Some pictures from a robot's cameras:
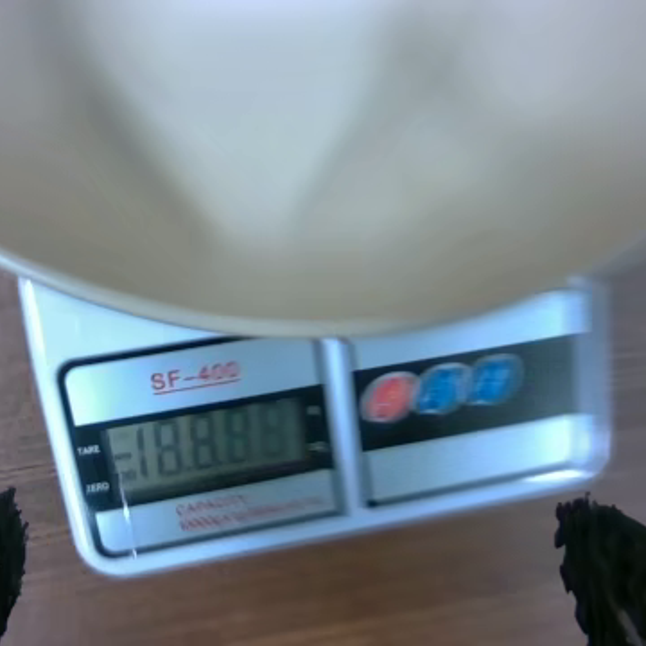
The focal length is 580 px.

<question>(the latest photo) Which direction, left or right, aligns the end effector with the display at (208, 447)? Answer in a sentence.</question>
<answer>The lateral correction needed for the display at (208, 447) is to the left.</answer>
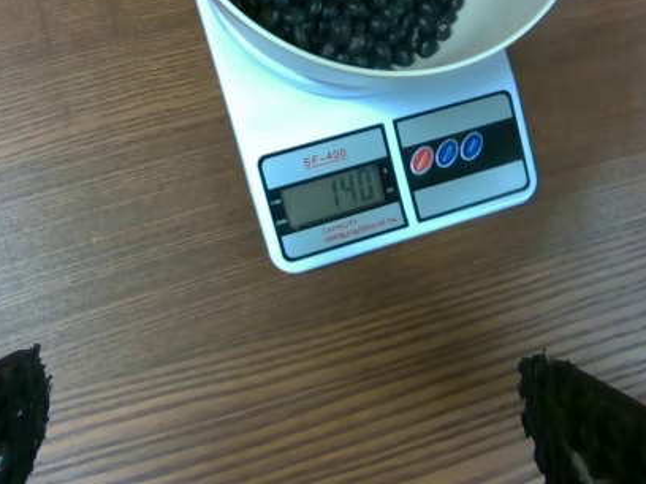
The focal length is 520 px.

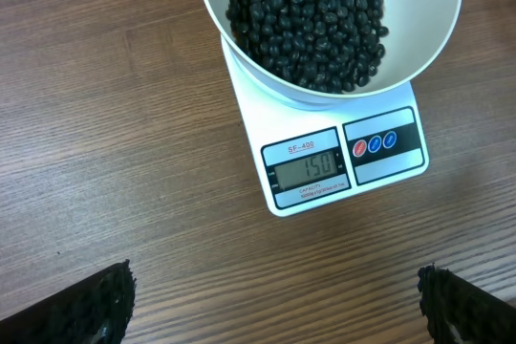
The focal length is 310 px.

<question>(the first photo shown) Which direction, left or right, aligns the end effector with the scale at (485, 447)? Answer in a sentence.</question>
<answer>The scale at (485, 447) is positioned to the gripper's right.</answer>
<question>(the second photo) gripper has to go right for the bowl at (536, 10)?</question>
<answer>Yes.</answer>
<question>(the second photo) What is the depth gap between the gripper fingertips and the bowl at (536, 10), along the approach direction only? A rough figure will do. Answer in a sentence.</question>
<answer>Along the tool axis, the bowl at (536, 10) sits beyond the tool tip by 13 cm.</answer>
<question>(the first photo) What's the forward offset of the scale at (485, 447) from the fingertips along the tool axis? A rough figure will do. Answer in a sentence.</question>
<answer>The approach-axis offset between the TCP and the scale at (485, 447) is 6 cm.</answer>
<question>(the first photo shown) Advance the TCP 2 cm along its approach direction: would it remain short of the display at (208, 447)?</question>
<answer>Yes.</answer>
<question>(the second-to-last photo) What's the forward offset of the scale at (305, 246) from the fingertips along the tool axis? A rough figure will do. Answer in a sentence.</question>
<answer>In the gripper's forward direction, the gap from the tips to the scale at (305, 246) measures 15 cm.</answer>
